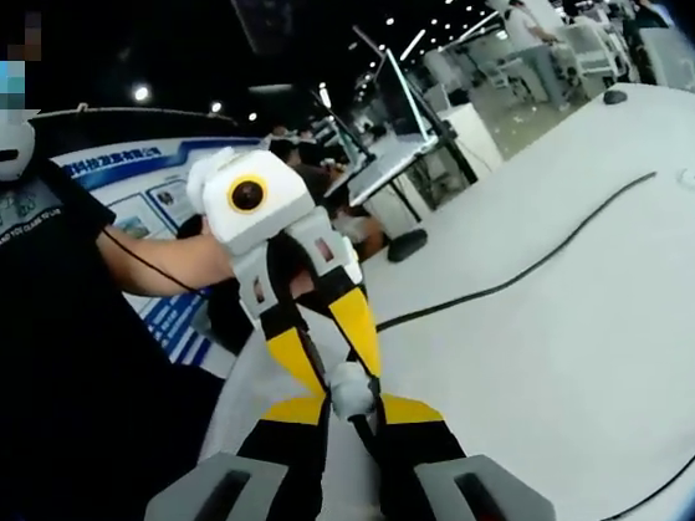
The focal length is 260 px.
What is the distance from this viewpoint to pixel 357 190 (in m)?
0.681

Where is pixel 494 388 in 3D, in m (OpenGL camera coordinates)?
(0.149, -0.127, -0.212)

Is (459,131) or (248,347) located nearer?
(248,347)

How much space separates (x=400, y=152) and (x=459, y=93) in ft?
16.803

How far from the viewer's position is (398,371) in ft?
1.056

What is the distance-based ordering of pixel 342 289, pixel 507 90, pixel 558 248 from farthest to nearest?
pixel 507 90 > pixel 558 248 > pixel 342 289

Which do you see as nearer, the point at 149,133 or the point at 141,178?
the point at 141,178

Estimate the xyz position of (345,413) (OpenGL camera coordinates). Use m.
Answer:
(-0.001, -0.068, -0.104)

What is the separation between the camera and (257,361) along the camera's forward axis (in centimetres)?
30.7

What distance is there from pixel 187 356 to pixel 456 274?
1409 millimetres

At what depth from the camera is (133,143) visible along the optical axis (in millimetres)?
1514

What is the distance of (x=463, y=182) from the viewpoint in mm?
2052

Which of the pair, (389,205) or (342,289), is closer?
(342,289)

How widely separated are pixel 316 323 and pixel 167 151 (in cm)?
252.9

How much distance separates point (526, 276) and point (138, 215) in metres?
1.986

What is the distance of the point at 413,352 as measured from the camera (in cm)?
33.0

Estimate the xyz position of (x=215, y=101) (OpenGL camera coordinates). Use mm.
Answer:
(-1799, 2221, -2819)

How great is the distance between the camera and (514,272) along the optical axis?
307mm

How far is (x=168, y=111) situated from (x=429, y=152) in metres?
3.009

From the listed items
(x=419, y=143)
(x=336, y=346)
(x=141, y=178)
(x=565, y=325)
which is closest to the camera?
(x=565, y=325)

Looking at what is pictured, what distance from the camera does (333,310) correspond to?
0.498ft

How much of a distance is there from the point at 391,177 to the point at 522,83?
412.2cm

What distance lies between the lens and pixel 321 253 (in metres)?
0.170
